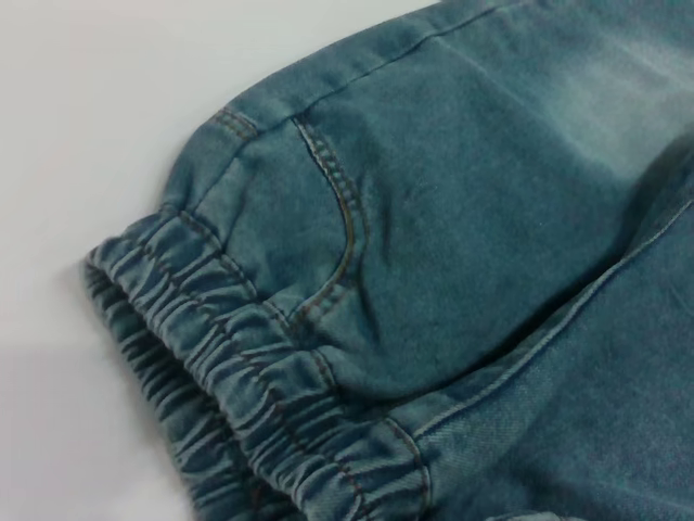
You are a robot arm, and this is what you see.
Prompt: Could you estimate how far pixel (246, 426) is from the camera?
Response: 0.237 m

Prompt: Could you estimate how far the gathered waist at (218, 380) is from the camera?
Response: 0.244 m

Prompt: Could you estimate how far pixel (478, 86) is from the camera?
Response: 0.376 m

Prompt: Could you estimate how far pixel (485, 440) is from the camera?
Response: 0.260 m

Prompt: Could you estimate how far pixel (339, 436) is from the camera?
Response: 0.242 m

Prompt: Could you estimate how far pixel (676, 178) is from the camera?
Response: 0.379 m

